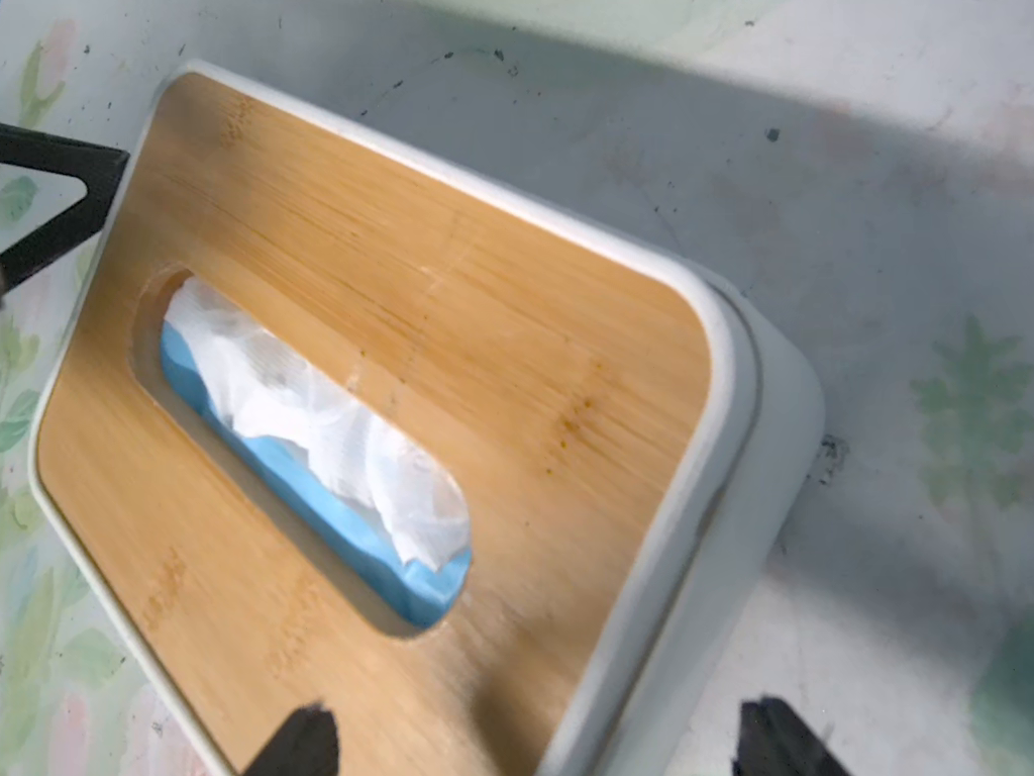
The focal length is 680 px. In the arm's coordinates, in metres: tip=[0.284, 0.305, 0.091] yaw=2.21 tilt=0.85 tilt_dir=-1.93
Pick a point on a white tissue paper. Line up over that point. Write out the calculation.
White tissue paper: pixel (271, 397)
Where the gripper would land: (525, 728)
Error right in the picture ≈ -0.066 m
Error up in the picture ≈ 0.049 m
Picture right, in the arm's axes = (cos(yaw), sin(yaw)) = (cos(2.21), sin(2.21)) = (-0.597, 0.803)
Picture up, in the arm's axes = (-sin(yaw), cos(yaw)) = (-0.803, -0.597)
Move = error right · picture right + error up · picture up = -0.066 · (-0.597, 0.803) + 0.049 · (-0.803, -0.597) = (0.000, -0.082) m
New position = tip + move = (0.284, 0.305) + (0.000, -0.082) = (0.284, 0.223) m
Length of the move = √(0.000² + (-0.082)²) = 0.082 m
Lined up before the move (within 0.02 m)? 0.082 ≥ 0.02, so no
